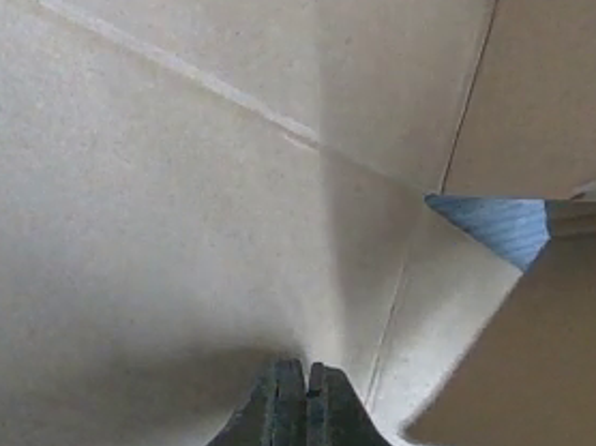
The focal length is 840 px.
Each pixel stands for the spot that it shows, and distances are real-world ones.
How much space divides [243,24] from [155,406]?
0.07 metres

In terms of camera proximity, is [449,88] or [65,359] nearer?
[65,359]

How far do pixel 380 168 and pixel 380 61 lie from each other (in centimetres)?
2.0

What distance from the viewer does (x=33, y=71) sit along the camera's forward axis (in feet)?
0.42

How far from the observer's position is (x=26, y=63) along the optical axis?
127mm

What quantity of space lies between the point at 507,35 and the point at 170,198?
73mm

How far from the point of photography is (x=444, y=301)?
169 mm

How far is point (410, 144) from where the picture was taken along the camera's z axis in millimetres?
161

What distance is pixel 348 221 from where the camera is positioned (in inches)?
6.15

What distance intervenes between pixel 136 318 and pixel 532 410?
0.214 feet

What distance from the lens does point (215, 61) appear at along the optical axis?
0.14 m

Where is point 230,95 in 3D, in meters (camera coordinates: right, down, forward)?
(-0.011, -0.021, 0.143)

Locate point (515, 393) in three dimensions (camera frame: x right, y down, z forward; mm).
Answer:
(36, 28, 135)

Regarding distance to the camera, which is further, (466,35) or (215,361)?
(466,35)

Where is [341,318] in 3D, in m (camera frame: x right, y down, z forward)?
(0.008, 0.018, 0.157)

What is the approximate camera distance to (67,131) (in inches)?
5.13

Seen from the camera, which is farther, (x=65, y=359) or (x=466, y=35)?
(x=466, y=35)

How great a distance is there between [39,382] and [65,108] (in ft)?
0.14

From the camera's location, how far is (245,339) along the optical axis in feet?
0.48

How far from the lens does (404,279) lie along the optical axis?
16.4 cm

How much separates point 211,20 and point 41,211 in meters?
0.04
